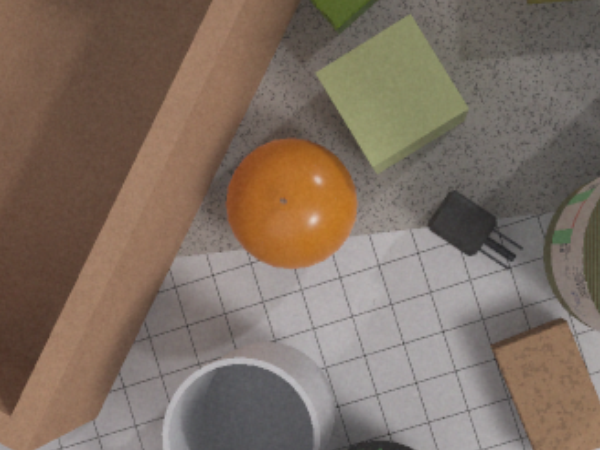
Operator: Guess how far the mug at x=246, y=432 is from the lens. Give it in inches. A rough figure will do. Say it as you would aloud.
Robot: Twenty-five inches
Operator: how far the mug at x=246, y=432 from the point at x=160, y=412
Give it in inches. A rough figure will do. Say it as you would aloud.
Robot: Two inches
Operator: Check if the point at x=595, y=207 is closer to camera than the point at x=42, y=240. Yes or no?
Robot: Yes
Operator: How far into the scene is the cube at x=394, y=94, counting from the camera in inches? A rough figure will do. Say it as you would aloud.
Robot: Twenty-three inches
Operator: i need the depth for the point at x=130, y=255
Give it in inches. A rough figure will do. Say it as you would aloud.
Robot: Twenty-one inches
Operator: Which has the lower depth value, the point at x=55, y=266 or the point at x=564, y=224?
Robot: The point at x=564, y=224
